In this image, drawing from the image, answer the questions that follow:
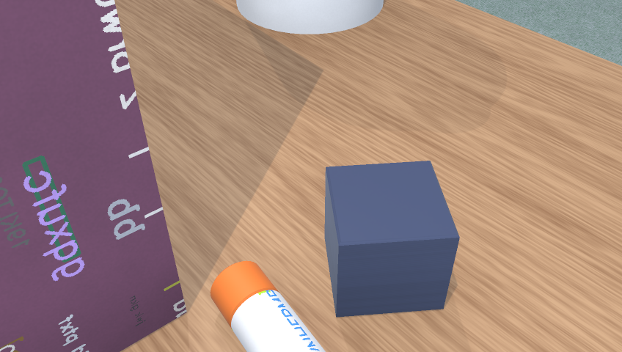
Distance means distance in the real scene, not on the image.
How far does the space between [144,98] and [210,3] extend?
105mm

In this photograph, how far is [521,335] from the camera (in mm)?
176

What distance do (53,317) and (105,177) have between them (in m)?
0.041

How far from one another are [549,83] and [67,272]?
0.232 meters

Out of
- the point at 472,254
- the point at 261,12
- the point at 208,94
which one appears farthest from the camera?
the point at 261,12

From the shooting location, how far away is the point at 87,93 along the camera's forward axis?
0.405 ft

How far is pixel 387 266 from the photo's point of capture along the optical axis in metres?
0.167

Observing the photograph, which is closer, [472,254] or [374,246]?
[374,246]

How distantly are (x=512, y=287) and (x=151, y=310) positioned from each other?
11.2 centimetres

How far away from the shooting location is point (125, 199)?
5.68 inches

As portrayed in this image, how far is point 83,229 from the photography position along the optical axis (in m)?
0.141

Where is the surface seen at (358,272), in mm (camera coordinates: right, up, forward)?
(13, -27, 168)

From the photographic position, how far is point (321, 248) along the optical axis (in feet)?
0.667

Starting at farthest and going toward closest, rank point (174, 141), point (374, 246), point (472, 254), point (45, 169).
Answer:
point (174, 141) → point (472, 254) → point (374, 246) → point (45, 169)

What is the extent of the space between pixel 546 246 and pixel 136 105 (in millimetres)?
145

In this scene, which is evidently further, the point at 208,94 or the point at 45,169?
the point at 208,94

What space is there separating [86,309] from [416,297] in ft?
0.307

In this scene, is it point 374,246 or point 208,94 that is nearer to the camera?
point 374,246

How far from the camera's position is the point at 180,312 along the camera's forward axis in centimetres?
18.0

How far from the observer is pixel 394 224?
0.165 meters

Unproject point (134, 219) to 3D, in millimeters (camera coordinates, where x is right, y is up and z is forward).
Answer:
(-45, -11, 149)

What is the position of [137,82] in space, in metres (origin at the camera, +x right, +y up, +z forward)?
(-0.084, 0.045, 0.286)

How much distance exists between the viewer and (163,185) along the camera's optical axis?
228 mm
